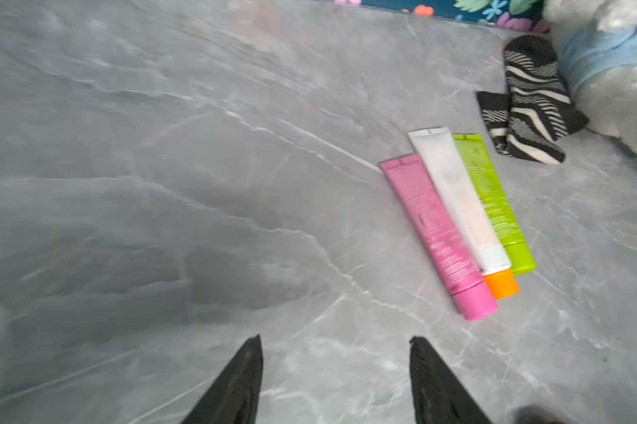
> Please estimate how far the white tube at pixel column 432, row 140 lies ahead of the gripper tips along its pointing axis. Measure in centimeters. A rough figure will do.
23 cm
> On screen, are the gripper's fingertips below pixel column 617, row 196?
yes
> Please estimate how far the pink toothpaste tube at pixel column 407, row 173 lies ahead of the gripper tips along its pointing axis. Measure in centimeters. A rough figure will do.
19 cm
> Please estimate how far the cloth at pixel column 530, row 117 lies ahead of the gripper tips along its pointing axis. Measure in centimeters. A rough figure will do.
28 cm
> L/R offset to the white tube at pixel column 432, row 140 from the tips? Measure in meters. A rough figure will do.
right 0.10 m
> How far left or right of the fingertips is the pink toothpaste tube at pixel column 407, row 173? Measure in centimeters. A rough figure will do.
right 6 cm
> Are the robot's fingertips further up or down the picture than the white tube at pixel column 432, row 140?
down
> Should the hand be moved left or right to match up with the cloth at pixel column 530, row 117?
right
